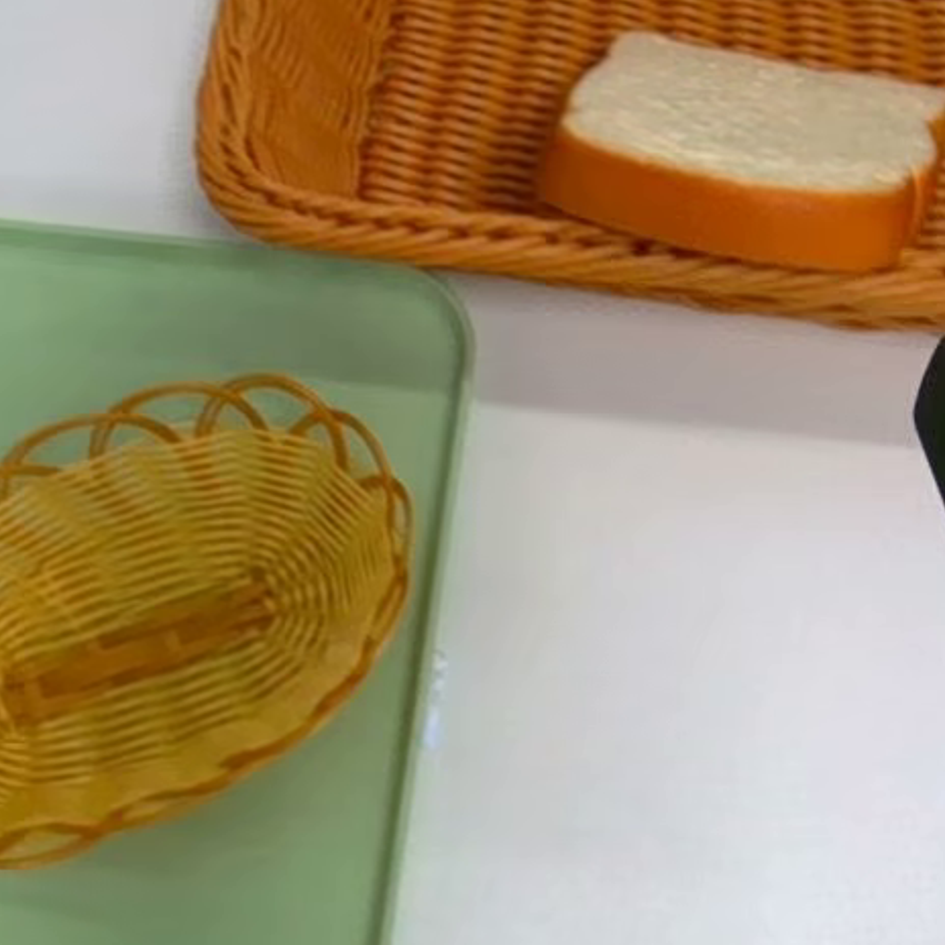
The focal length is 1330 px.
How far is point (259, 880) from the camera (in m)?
0.393
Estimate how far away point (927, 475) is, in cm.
41.4
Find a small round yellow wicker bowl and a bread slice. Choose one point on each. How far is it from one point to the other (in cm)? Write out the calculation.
Small round yellow wicker bowl: pixel (135, 595), depth ≈ 41.1 cm
Bread slice: pixel (750, 157), depth ≈ 34.7 cm
Gap across the image ≈ 20.9 cm
Depth gap = 41.1 - 34.7 = 6.4 cm
Straight-line distance = √(gap across the image² + depth gap²) = √(20.9² + 6.4²) = 21.9 cm
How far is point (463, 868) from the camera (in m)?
0.388
